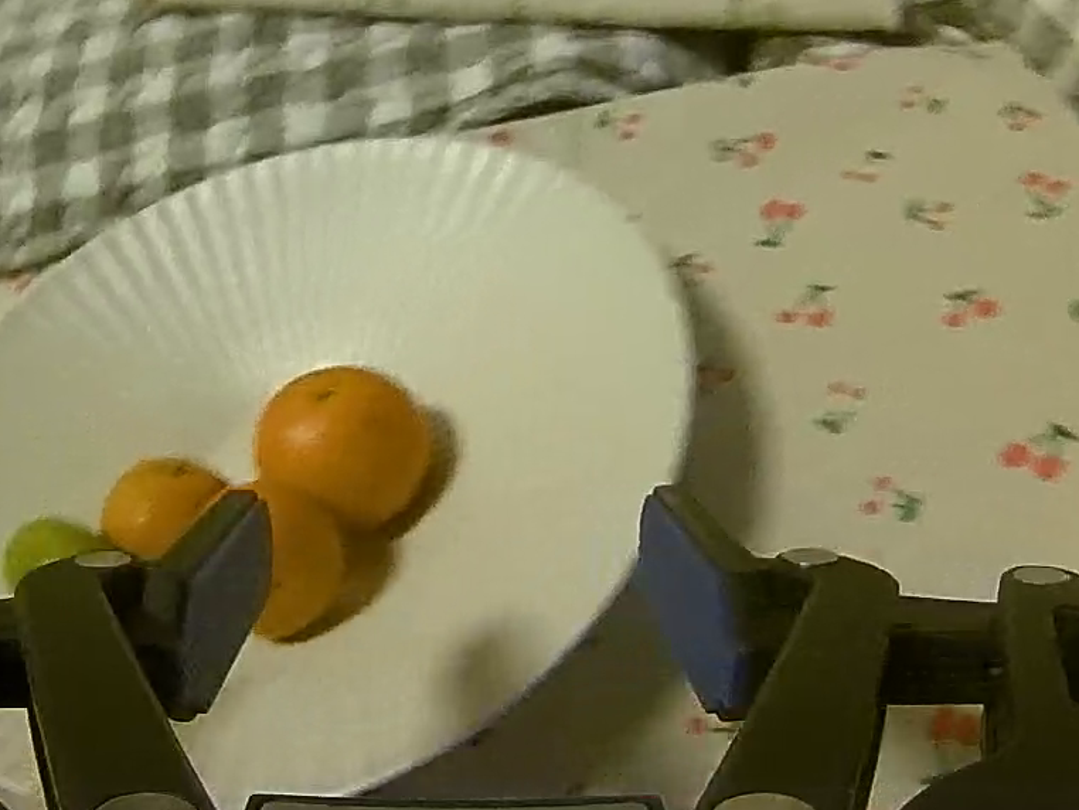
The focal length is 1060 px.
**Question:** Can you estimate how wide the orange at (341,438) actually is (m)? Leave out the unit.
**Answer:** 0.041

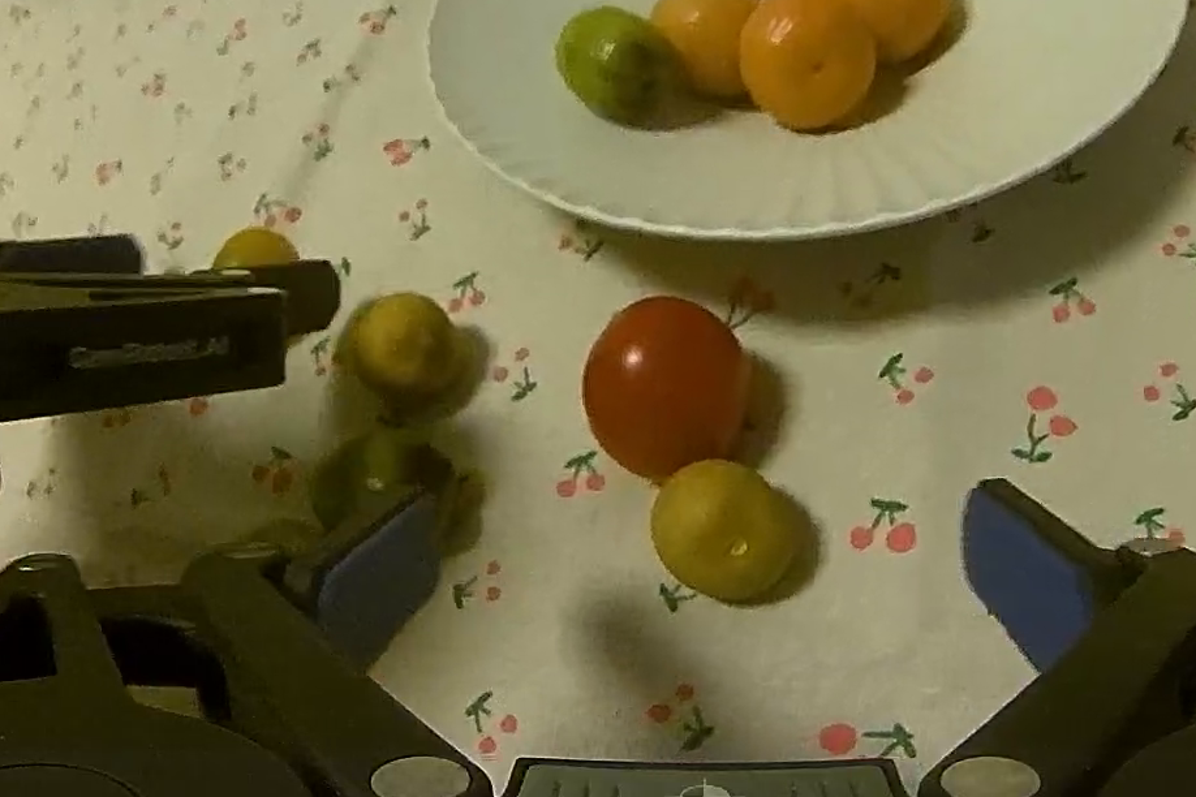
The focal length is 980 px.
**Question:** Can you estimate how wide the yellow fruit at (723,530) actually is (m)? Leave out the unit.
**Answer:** 0.029

